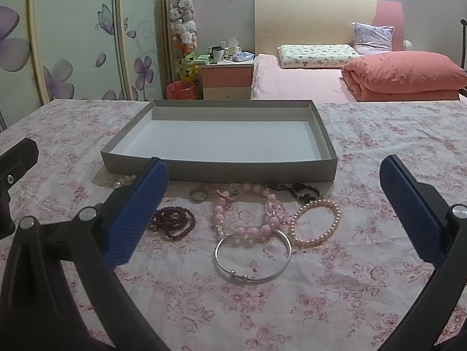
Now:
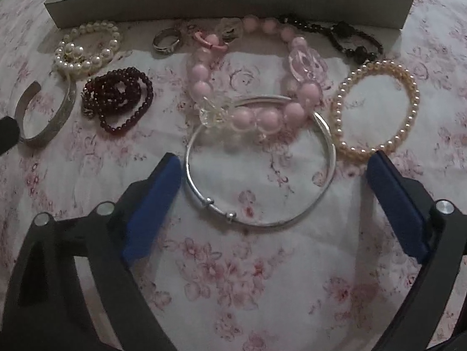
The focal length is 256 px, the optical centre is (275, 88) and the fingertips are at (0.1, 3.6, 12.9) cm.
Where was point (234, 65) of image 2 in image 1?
[239, 208]
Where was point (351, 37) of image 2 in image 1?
[303, 189]
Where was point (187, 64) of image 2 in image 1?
[212, 207]
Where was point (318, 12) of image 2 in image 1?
[283, 178]
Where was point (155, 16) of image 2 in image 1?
[187, 179]
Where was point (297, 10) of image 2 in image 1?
[273, 177]
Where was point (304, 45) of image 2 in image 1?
[274, 198]
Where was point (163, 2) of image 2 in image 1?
[194, 172]
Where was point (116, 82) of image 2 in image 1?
[171, 213]
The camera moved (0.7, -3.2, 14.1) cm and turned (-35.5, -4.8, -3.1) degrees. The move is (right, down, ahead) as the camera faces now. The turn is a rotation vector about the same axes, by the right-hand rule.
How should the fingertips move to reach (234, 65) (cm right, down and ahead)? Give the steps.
Same point in image 1: (239, 208)
Lens distortion: too large to triangulate
Depth by eye ~ 15.2 cm
Right of the camera = (x - centre x) * depth / focal length = (234 - 275) * 15.2 / 256 = -2.4 cm
Down from the camera = (y - centre y) * depth / focal length = (65 - 88) * 15.2 / 256 = -1.4 cm
Offset = (right, down, depth) - fingertips = (-2.4, -1.4, 15.2) - (0.1, 3.6, 12.9) = (-2.5, -5.0, 2.3) cm
Would closing now pinch that exact spot? no
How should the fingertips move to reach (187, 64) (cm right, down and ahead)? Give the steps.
Same point in image 1: (212, 207)
Lens distortion: too large to triangulate
Depth by eye ~ 15.3 cm
Right of the camera ~ -5.5 cm
Down from the camera ~ -1.5 cm
Offset = (right, down, depth) - fingertips = (-5.5, -1.5, 15.3) - (0.1, 3.6, 12.9) = (-5.6, -5.1, 2.4) cm
Would closing now pinch that exact spot? no
